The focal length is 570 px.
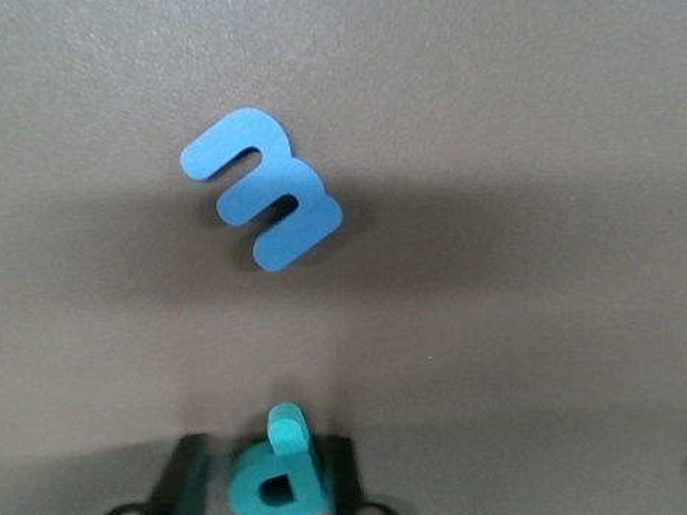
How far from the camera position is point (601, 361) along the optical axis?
15.8 cm

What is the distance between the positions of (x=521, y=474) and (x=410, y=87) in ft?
0.364

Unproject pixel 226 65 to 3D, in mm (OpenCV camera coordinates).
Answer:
(-27, -45, 130)

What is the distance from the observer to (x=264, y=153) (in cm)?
13.0

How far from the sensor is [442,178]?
0.142m

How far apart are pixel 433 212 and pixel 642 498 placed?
106 millimetres

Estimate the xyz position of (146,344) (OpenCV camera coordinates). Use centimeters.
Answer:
(-5.1, 2.2, 14.4)

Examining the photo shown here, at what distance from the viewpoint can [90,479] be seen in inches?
5.97

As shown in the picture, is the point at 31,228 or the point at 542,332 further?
the point at 542,332

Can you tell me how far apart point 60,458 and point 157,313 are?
2.00 inches

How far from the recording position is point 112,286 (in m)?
0.140

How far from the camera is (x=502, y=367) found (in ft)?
0.511

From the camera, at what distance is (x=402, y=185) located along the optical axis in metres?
0.141

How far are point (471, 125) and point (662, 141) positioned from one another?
0.048 m

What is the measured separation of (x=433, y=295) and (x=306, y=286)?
0.033 meters

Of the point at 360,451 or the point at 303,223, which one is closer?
the point at 303,223

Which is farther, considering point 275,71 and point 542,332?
point 542,332

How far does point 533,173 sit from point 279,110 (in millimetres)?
64

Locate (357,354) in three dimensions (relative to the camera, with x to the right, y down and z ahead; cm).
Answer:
(0.3, 2.5, 15.1)

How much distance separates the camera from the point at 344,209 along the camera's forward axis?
14.1 cm

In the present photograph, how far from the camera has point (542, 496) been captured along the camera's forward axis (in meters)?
0.167
